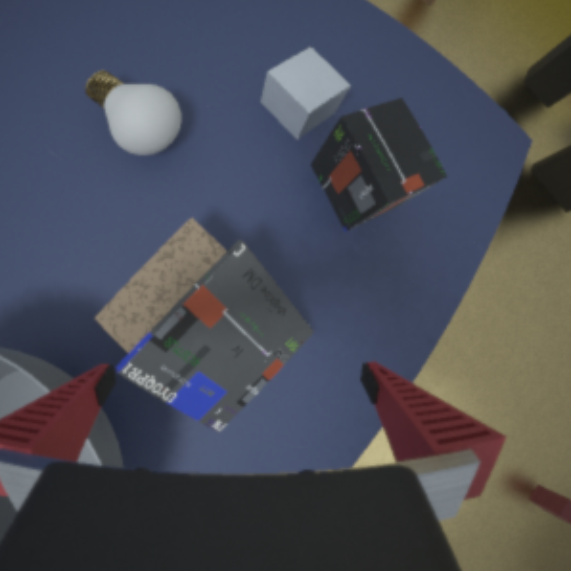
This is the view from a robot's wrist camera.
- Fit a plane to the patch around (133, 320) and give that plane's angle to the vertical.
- 90°
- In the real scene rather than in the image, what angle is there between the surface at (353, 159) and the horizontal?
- 89°
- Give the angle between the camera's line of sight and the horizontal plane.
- 79°
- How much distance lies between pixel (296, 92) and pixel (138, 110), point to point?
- 112 mm
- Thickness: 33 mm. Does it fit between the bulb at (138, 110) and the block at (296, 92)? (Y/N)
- Y
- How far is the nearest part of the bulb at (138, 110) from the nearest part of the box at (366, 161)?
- 105 mm
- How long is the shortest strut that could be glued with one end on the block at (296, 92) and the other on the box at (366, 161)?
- 24 mm
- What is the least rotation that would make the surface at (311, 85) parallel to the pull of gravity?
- 90°
